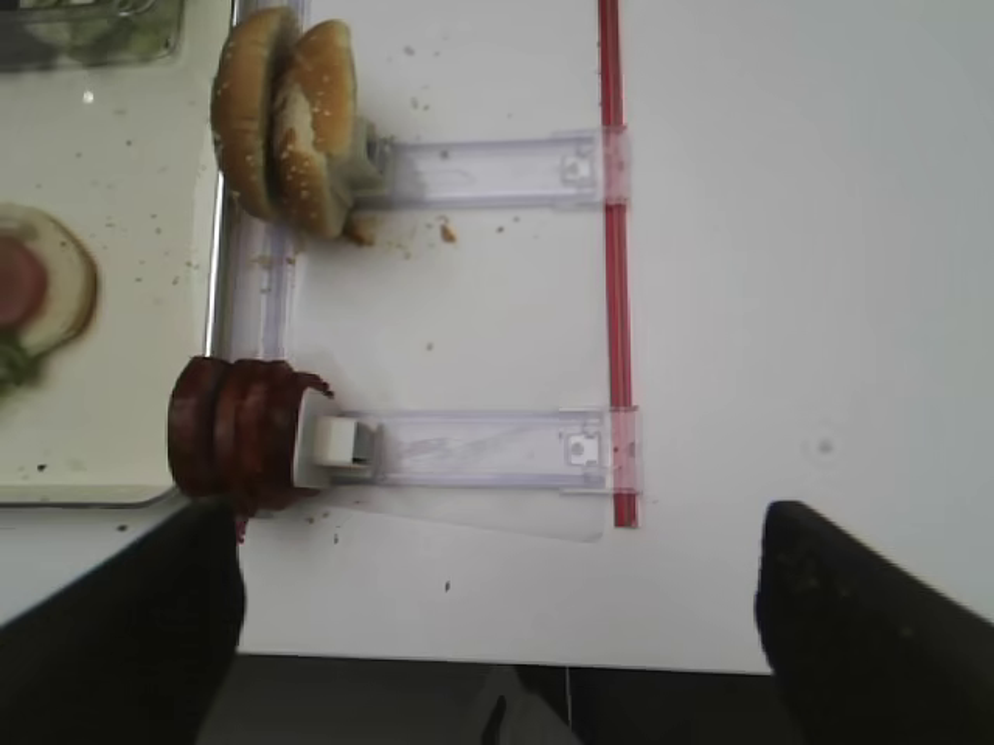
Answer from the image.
From fingertips to the meat patties at (235,430), what's the distance?
=> about 197 mm
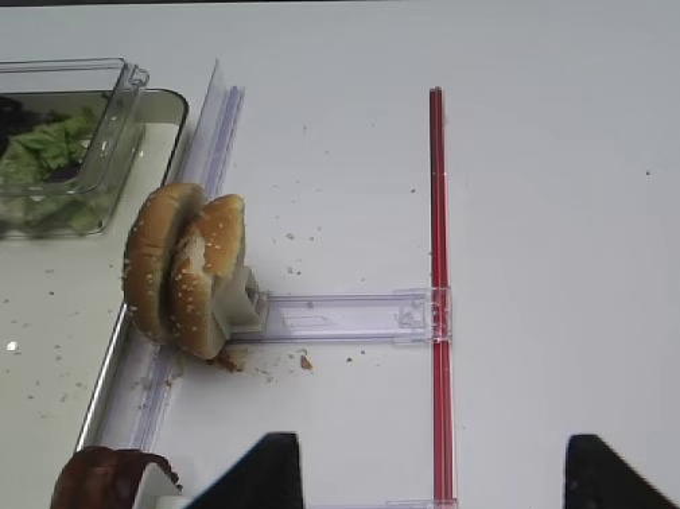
From fingertips to the patties at (94,505), what's the distance?
=> about 217 mm
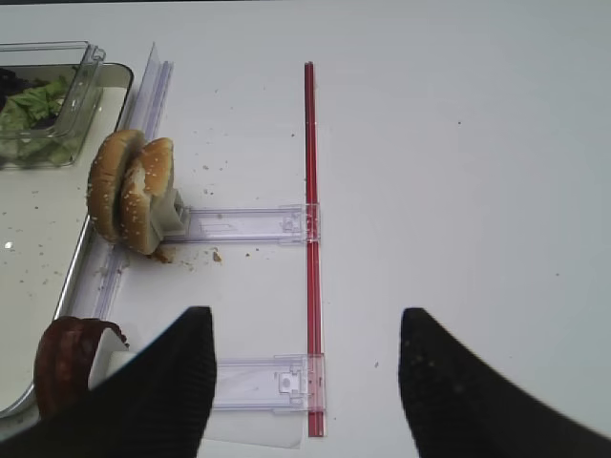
From fingertips to the meat patties at (70,364), what's the distance?
=> about 215 mm
